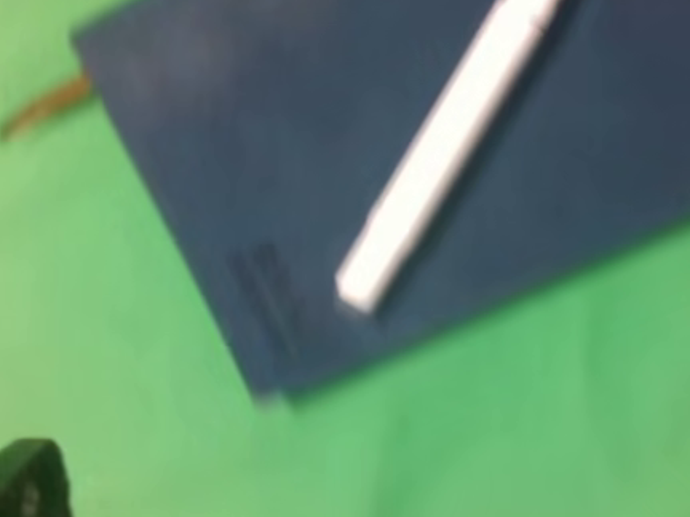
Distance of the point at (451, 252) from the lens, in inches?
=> 12.8 in
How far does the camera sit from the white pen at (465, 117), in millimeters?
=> 318 mm
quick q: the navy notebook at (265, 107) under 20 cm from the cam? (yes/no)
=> No
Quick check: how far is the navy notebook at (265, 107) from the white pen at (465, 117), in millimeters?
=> 74 mm
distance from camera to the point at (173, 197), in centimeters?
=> 35.9 cm
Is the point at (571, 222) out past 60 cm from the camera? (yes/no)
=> No
